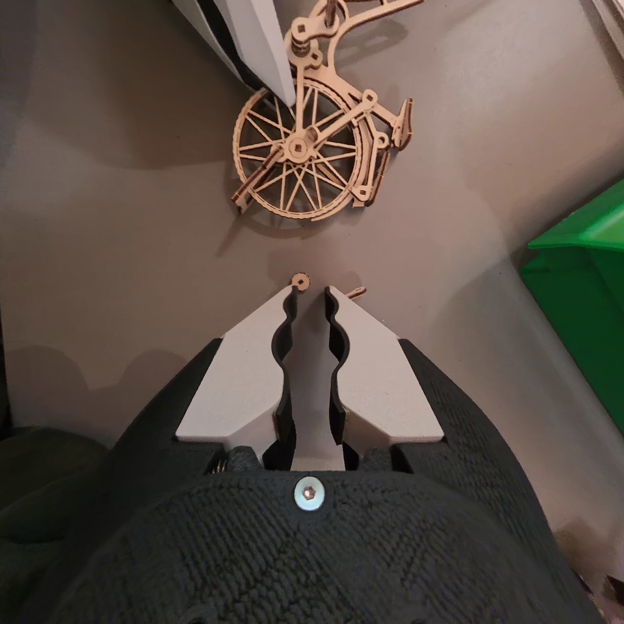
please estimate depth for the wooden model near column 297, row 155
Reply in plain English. The wooden model near column 297, row 155 lies at roughly 132 mm from the camera.
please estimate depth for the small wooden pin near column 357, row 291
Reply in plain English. The small wooden pin near column 357, row 291 lies at roughly 152 mm from the camera.
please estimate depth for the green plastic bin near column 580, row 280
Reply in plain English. The green plastic bin near column 580, row 280 lies at roughly 115 mm from the camera.
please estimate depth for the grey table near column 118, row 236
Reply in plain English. The grey table near column 118, row 236 lies at roughly 154 mm from the camera.
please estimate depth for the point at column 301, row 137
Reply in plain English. The point at column 301, row 137 lies at roughly 131 mm from the camera.
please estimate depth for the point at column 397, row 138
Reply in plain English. The point at column 397, row 138 lies at roughly 137 mm from the camera.
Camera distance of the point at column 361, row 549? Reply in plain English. Measured from the camera, the point at column 361, row 549 is 43 mm away.
